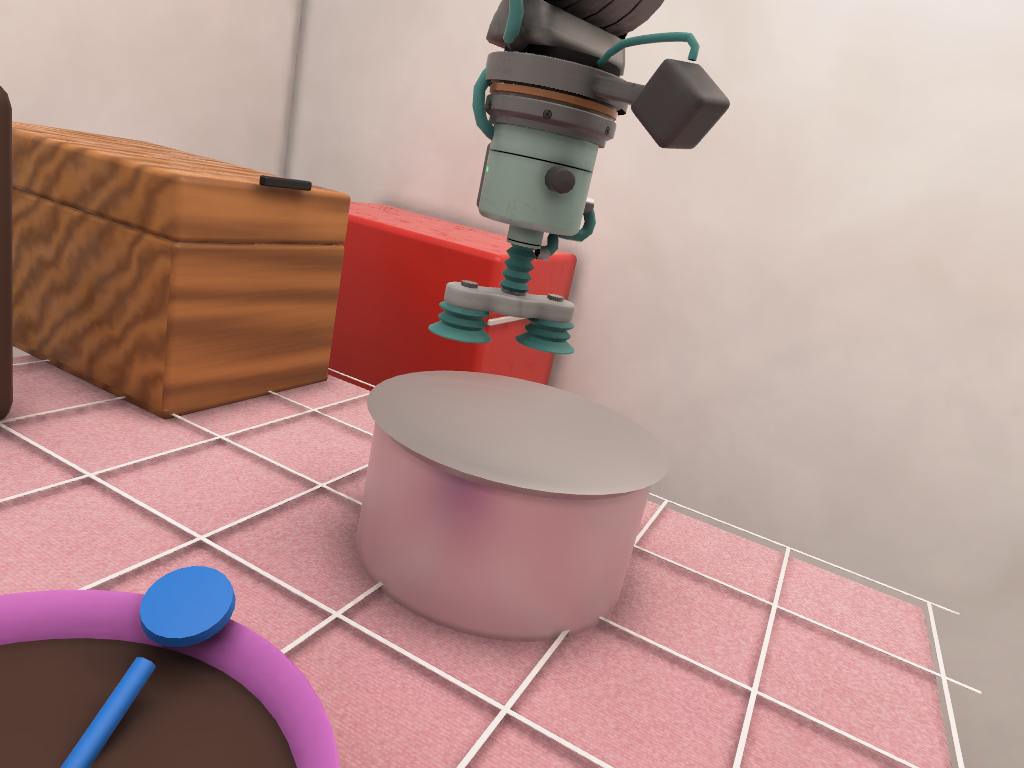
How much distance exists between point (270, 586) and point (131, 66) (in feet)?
4.575

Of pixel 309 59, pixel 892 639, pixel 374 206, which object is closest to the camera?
pixel 892 639

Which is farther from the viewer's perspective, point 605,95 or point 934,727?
point 934,727

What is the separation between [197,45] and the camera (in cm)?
158.8

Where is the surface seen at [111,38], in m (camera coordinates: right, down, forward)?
(-0.829, -0.716, 1.418)

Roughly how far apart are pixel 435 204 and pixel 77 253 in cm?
101.6

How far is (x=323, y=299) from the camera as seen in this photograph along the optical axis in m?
0.977

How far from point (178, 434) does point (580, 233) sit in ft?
1.983

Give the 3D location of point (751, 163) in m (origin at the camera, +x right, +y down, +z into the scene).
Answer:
(0.486, -0.447, 1.389)

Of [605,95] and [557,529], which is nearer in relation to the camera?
[605,95]

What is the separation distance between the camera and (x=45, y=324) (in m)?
0.871

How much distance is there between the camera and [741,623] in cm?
64.6

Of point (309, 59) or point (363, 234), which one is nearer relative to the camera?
point (363, 234)

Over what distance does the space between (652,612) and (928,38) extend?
119.0cm

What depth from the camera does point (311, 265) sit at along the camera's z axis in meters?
0.934

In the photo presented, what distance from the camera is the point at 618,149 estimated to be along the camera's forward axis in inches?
59.21

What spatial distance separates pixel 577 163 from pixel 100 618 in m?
0.378

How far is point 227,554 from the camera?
1.873 ft

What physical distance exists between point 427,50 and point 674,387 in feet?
3.310

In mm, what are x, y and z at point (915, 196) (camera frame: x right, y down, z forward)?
(751, -349, 1274)

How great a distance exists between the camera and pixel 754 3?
1338mm

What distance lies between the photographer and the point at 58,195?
815 millimetres

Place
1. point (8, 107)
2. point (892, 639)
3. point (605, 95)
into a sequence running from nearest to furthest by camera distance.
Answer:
point (605, 95) → point (8, 107) → point (892, 639)
